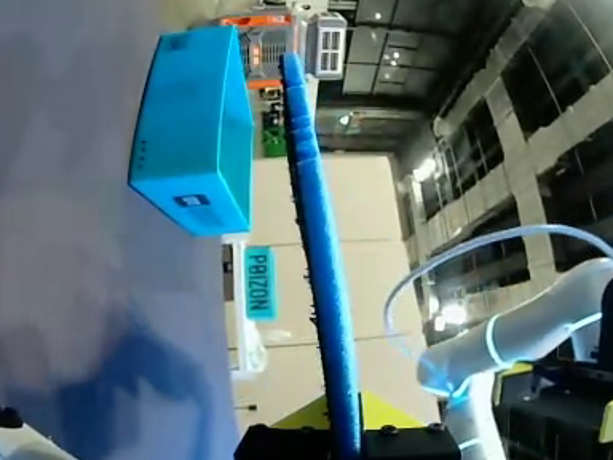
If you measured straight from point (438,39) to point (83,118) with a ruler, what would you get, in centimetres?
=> 781
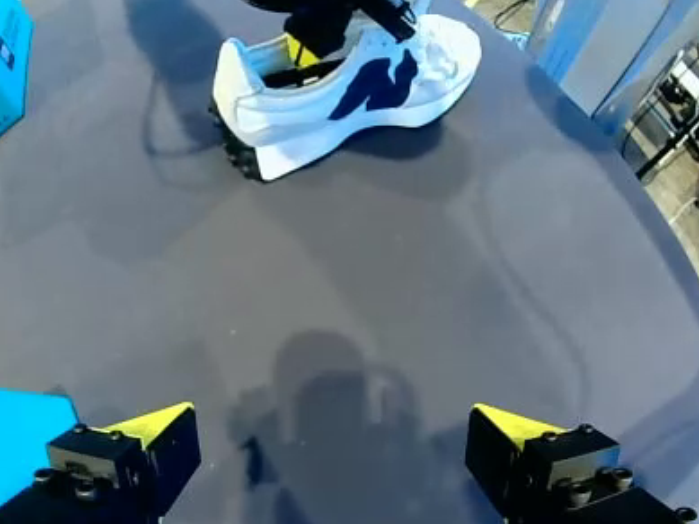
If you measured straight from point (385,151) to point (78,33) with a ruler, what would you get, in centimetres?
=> 56
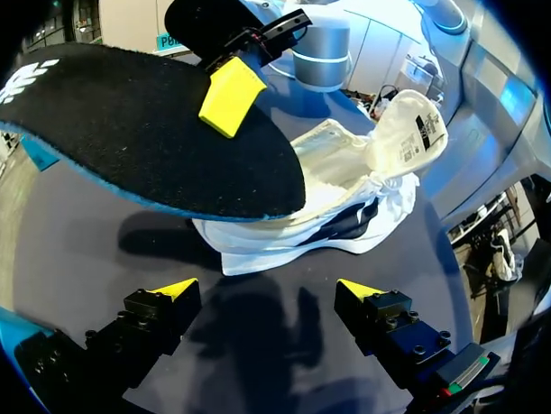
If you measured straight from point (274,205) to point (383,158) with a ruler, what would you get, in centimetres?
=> 14
